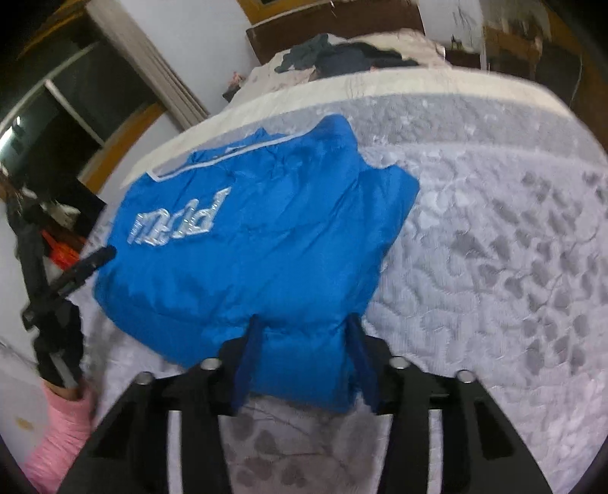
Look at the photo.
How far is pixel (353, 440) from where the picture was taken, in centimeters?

12.2

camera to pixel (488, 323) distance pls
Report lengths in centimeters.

12.2

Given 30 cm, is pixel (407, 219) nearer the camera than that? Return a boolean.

True

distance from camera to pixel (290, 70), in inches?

59.8

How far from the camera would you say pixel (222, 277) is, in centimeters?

16.0

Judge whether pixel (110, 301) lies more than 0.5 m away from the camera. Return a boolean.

False

